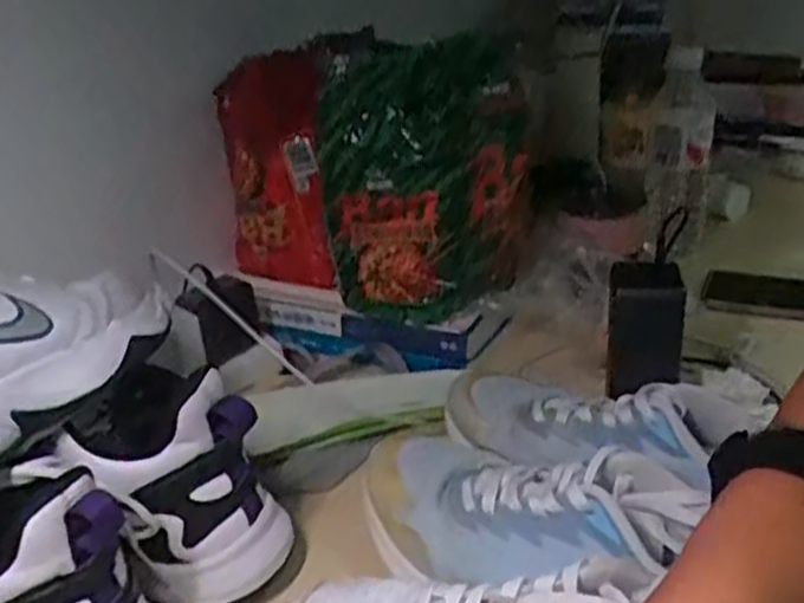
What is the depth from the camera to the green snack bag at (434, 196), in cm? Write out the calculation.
Edges: (429, 42), (429, 324)
Actual span parallel to the image plane: about 24.6 cm
Span in pixels = 324 - 42 = 282 px
Focal length: about 850 px
Distance from the camera = focal length * actual span / span in pixels = 850 * 24.6 / 282 = 74.1 cm
